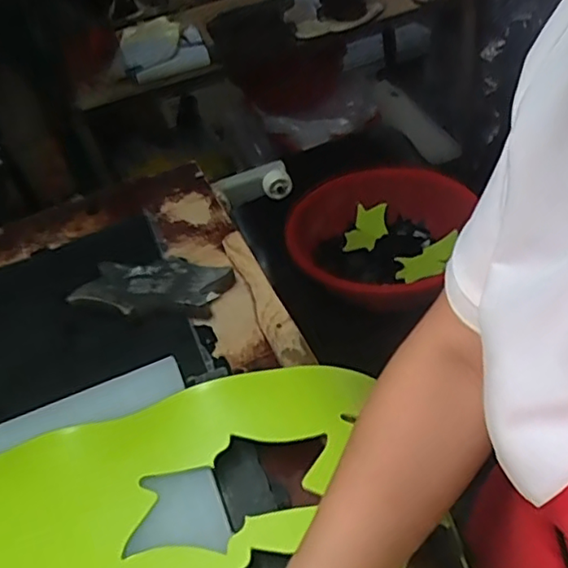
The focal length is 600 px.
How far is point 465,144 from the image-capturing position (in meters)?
1.965

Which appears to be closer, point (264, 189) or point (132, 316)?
point (132, 316)

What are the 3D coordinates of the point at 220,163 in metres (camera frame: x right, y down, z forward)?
(-0.185, -0.349, 1.727)

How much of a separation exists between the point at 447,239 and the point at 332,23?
0.777 metres

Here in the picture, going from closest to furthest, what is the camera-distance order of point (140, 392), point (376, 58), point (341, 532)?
point (341, 532) → point (140, 392) → point (376, 58)

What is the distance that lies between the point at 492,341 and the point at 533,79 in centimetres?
12.5

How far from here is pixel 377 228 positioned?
1.351m

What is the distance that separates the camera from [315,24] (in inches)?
65.94

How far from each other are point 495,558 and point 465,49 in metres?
1.593

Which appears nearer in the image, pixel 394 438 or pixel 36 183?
pixel 394 438

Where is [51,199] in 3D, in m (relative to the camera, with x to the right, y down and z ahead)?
(-0.560, -0.203, 1.442)

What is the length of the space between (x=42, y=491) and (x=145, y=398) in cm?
13.5

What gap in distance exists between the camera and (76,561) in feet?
1.492

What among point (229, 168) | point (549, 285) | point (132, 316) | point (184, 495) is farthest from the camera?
point (229, 168)

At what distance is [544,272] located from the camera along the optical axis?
27.7 centimetres

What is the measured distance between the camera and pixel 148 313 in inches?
26.04

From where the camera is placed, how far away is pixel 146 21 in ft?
6.034

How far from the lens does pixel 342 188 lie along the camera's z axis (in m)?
1.345

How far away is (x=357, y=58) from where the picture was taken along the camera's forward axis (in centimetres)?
214.5

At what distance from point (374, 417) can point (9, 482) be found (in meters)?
0.323

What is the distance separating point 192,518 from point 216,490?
30 millimetres

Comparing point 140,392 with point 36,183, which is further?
point 36,183

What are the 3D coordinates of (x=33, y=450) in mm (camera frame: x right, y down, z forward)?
(-218, 145, 522)
